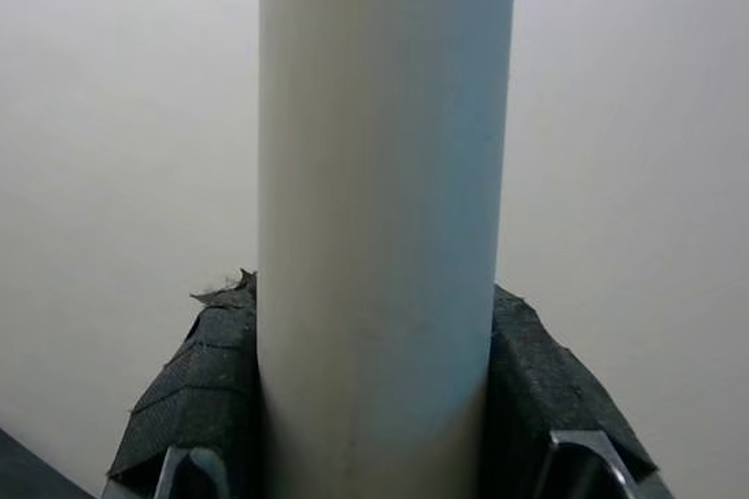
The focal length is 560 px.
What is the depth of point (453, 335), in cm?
6.5
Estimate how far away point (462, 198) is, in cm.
6.3
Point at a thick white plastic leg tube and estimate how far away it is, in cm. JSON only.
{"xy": [387, 7], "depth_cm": 5.8}
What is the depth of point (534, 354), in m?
0.070
